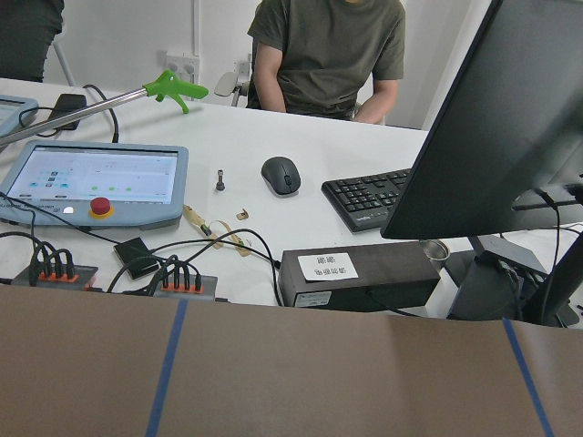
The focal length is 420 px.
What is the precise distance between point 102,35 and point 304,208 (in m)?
1.87

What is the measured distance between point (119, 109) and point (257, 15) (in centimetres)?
61.1

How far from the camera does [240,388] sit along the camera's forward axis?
1.383 ft

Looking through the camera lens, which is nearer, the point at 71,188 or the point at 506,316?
the point at 506,316

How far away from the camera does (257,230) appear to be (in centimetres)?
74.5

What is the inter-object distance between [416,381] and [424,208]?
0.684 ft

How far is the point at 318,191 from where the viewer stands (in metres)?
0.86

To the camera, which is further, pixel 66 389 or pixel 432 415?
pixel 432 415

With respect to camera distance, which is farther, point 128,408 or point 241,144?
point 241,144

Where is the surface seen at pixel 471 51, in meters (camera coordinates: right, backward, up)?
(0.167, -0.393, 0.155)

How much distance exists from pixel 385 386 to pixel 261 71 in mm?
1130

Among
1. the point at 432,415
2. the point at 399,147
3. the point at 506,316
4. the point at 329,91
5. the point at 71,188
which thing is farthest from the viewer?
the point at 329,91

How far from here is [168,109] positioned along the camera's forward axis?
3.327ft

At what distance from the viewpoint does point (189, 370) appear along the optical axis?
427mm

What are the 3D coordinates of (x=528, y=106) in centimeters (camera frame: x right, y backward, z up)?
(25.3, -45.0, 11.8)

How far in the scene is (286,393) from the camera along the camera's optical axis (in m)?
0.42

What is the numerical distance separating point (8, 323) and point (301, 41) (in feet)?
3.84

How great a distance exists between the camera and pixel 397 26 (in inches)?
53.05

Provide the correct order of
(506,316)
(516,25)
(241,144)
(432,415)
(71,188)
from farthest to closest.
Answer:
1. (241,144)
2. (71,188)
3. (506,316)
4. (432,415)
5. (516,25)

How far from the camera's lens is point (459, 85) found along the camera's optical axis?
412 mm

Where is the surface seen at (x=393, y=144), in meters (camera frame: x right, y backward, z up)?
(0.250, -1.047, 0.181)

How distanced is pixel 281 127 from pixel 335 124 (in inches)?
5.83

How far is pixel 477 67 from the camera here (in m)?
0.40
